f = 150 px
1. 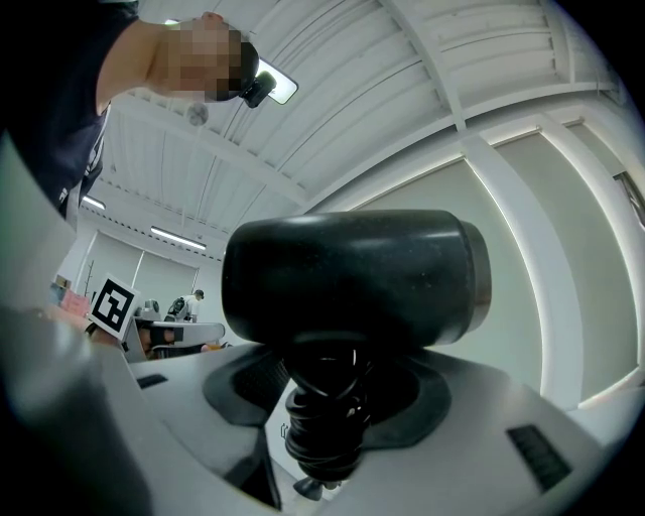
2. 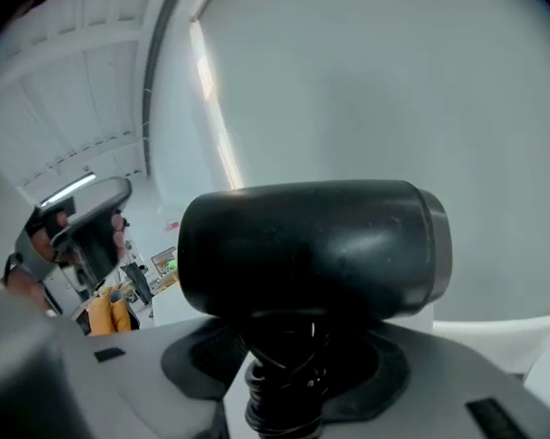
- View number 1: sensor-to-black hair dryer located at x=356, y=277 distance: 0.2 feet
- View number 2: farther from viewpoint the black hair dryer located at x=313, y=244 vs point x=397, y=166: point x=397, y=166
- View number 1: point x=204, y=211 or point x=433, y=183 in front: point x=433, y=183
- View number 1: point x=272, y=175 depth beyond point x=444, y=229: 5.4 feet
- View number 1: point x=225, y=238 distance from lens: 9.7 feet
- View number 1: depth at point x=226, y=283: 0.2 feet
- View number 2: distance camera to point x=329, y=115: 1.4 feet
